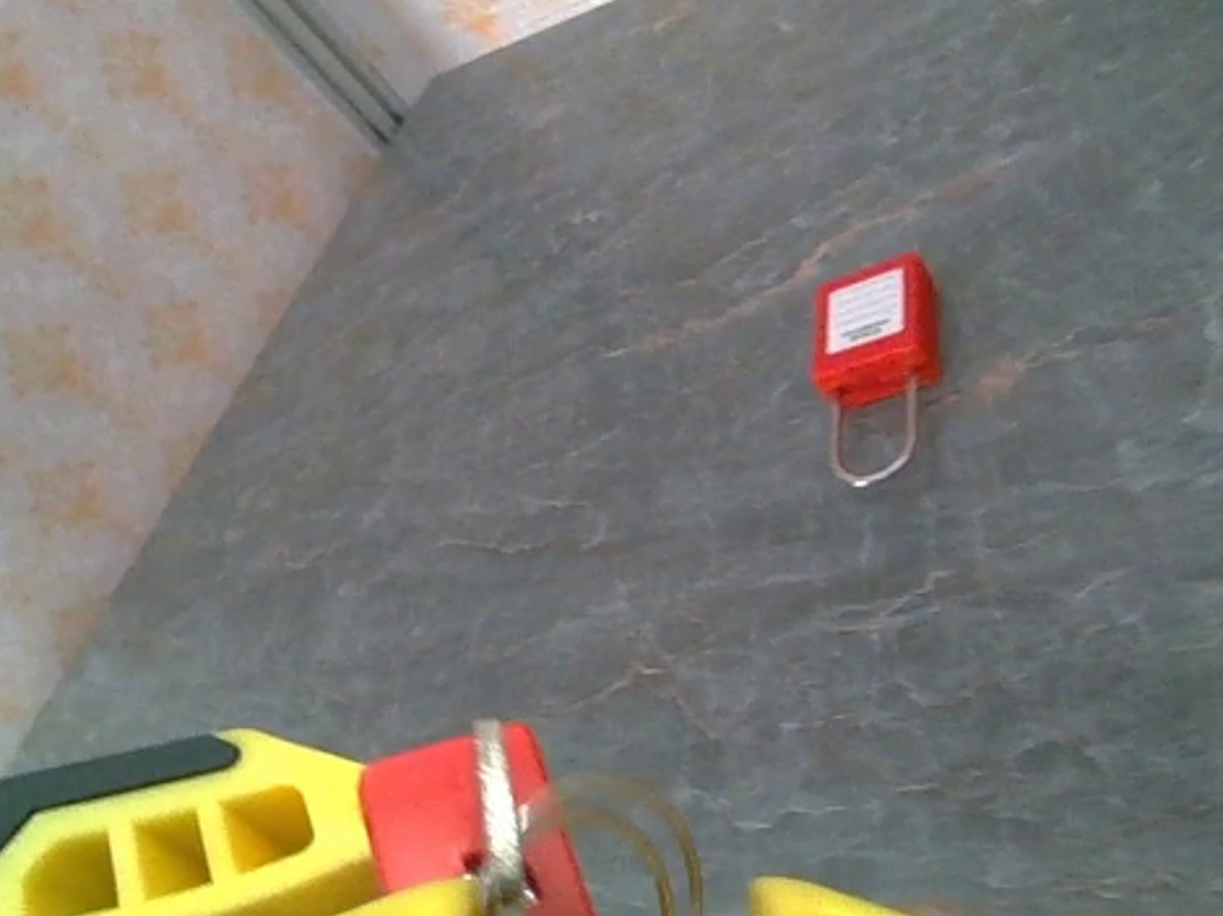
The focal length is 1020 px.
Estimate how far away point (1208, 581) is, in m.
0.253
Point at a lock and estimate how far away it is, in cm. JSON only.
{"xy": [875, 318], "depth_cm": 34.1}
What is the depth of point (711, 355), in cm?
41.5
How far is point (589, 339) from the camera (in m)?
0.473
